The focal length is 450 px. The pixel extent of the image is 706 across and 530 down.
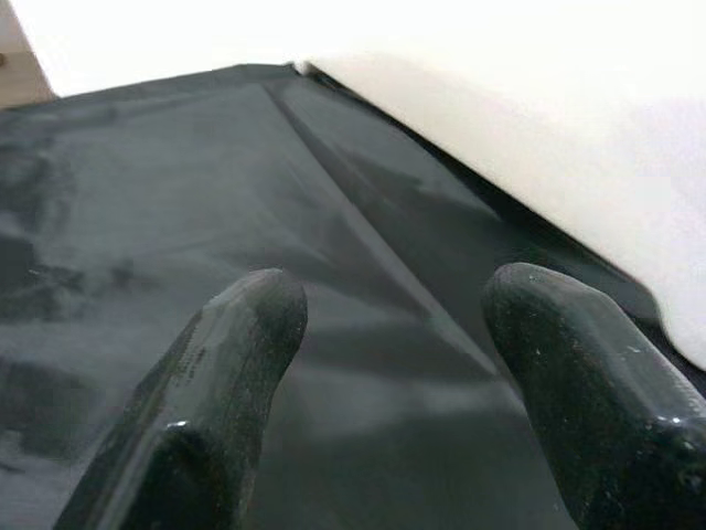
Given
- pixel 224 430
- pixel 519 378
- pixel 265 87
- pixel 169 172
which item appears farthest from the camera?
pixel 265 87

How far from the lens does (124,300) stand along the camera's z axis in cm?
22.3

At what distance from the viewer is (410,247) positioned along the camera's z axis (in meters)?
0.25

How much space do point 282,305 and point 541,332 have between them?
0.05 meters

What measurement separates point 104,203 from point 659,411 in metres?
0.33

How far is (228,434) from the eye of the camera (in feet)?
0.20

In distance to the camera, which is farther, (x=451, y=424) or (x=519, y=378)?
(x=451, y=424)

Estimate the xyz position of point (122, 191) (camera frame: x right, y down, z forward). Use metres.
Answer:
(-0.165, -0.050, 0.311)

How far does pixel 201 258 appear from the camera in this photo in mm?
249

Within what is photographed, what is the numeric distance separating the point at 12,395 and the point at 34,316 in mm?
48

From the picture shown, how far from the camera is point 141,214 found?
288mm

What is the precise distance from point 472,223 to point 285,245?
112 millimetres

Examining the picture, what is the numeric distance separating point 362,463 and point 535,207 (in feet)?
0.58

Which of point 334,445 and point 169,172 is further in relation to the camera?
point 169,172

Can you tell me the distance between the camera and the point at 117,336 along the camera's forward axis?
0.21 meters

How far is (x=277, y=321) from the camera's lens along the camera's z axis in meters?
0.08

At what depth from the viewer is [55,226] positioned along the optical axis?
0.28m

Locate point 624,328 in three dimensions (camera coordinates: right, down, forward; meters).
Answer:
(0.038, 0.009, 0.064)

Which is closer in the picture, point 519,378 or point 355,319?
point 519,378

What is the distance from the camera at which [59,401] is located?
0.18m

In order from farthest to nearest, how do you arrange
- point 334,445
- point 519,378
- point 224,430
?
point 334,445 → point 519,378 → point 224,430

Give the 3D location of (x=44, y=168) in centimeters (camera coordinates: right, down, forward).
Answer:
(-24.1, -7.2, 34.0)

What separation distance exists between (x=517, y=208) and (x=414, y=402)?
0.519ft
